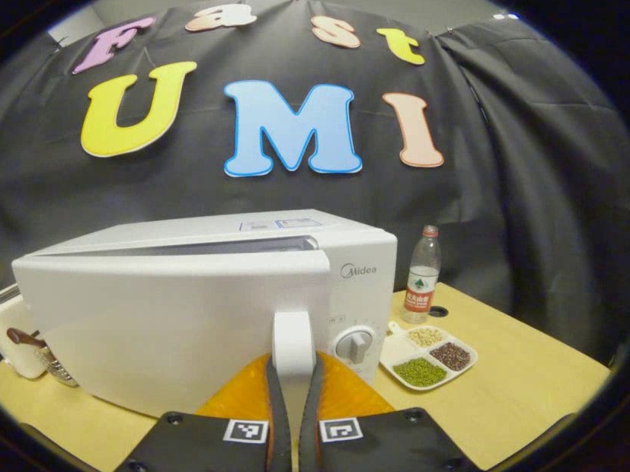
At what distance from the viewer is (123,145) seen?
0.412 m

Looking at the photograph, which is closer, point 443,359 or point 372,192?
point 443,359

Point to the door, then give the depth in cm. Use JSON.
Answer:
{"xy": [167, 322], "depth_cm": 12.8}

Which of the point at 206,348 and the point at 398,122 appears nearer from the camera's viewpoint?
the point at 206,348

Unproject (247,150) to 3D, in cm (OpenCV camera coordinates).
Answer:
(-15.5, -23.3, 53.0)

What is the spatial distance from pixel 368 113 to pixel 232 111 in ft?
1.249

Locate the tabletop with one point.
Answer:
(526, 398)

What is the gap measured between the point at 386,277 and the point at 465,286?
709mm

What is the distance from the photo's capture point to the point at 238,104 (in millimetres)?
505

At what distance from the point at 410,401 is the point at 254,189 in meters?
0.563

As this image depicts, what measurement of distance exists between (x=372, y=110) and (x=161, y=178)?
0.614 metres

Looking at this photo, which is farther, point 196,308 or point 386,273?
point 386,273

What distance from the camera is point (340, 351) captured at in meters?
0.213

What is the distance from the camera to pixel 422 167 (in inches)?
26.48

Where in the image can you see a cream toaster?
(7, 313)

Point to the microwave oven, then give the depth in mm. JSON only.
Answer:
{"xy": [213, 299], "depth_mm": 132}

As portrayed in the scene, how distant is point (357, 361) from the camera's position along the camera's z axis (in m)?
0.213

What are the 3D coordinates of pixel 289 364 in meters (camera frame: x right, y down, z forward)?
(-0.012, 0.078, 0.113)

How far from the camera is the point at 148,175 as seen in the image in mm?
456

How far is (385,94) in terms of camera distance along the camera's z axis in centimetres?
63.6

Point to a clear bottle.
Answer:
(422, 275)

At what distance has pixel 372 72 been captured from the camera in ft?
2.028
